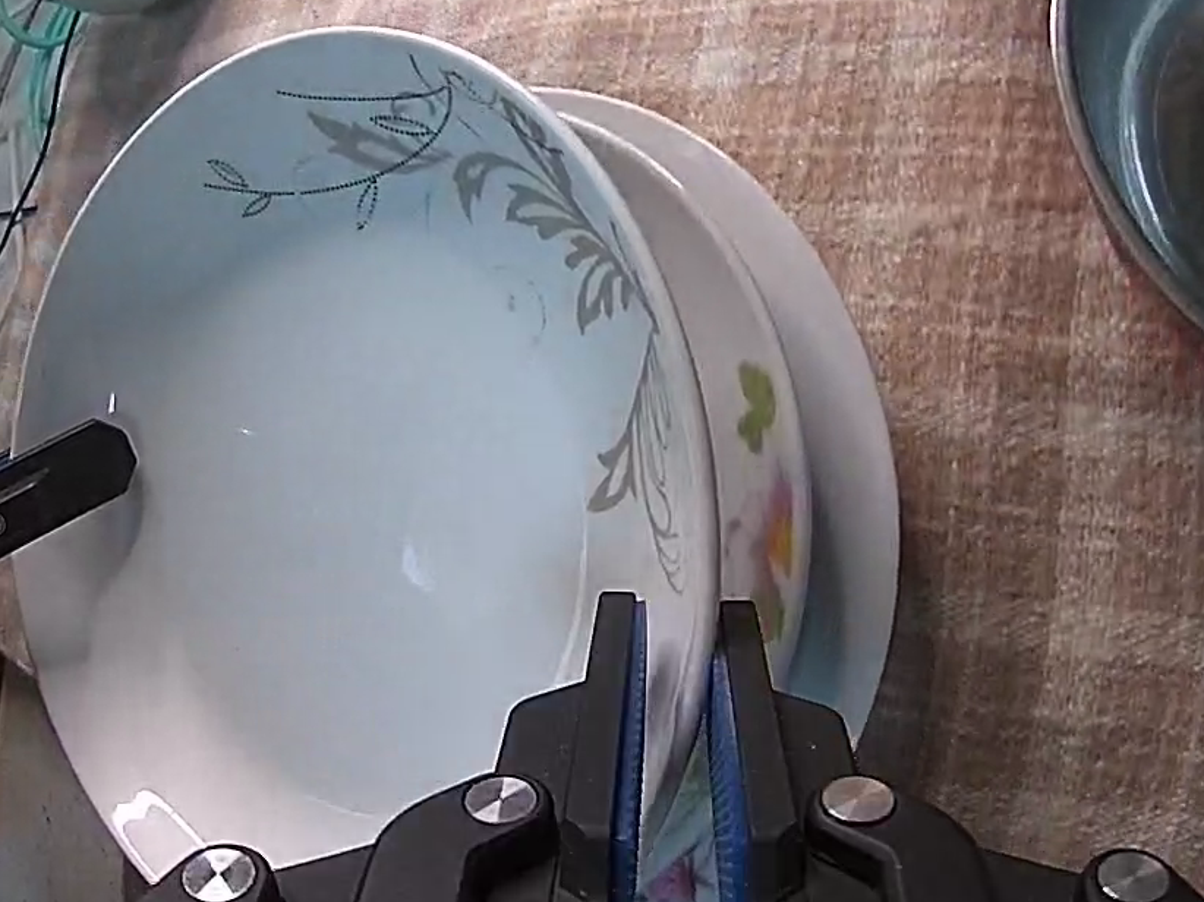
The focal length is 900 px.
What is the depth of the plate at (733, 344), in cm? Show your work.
Actual size ≈ 8.0 cm
Opposite edges: (649, 157), (801, 622)
Size in the image = √((801 - 649)² + (622 - 157)²) = 489 px
Depth = focal length × actual size / size in the image = 900 × 8.0 / 489 = 14.7 cm
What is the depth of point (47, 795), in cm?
33.9
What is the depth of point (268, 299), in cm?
18.3
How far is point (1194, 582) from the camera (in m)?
0.147
